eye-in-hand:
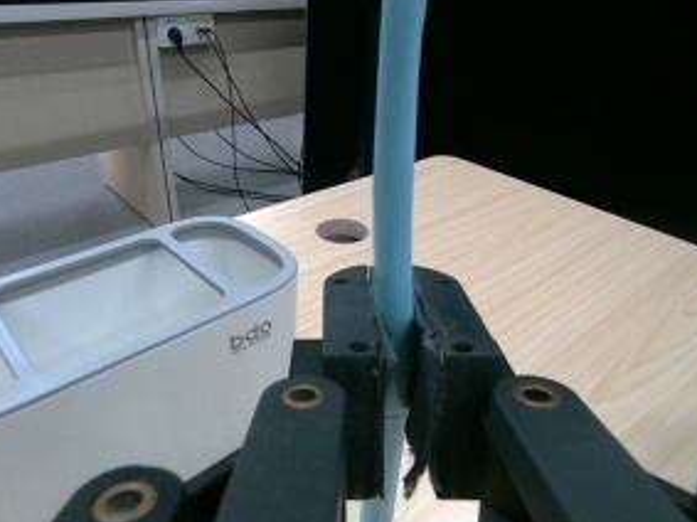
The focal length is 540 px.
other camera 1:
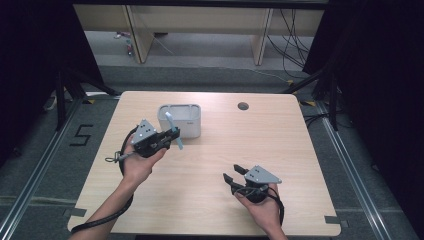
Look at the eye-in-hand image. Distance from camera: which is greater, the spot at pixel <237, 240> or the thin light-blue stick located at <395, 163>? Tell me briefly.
The spot at pixel <237, 240>, it's more distant.

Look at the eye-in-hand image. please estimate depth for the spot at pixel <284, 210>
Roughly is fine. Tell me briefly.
I'd estimate 21 inches.

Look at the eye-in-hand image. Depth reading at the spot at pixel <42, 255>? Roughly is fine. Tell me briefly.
The spot at pixel <42, 255> sits about 67 inches away.

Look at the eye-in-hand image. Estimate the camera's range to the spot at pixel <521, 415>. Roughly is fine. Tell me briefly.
It's roughly 3 inches from the lens.

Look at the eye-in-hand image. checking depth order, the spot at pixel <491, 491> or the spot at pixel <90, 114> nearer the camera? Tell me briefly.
That's the spot at pixel <491, 491>.

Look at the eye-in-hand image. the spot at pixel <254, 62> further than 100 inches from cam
nope

